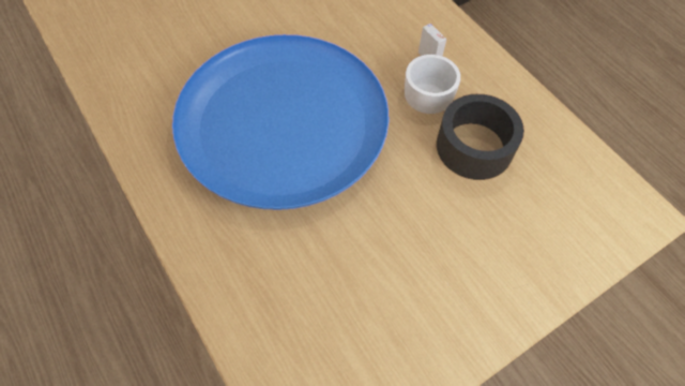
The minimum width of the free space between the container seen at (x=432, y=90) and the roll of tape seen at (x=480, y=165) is 1.7 centimeters.
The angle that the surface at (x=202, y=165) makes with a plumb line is 69 degrees.
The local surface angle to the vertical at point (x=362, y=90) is 69 degrees.
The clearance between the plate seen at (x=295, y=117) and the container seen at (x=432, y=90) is 3.2 centimeters.
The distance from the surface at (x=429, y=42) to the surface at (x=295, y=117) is 21.5 centimeters.
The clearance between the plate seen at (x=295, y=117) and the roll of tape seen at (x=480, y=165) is 6.5 centimeters.
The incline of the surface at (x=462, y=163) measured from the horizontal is 90 degrees.
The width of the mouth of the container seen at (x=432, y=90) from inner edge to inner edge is 6.3 centimeters.
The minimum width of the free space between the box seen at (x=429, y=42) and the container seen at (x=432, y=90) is 1.3 centimeters.
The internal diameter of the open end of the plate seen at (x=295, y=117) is 27.6 centimeters.
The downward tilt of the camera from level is 60 degrees.
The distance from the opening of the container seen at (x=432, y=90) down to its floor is 3.7 centimeters.
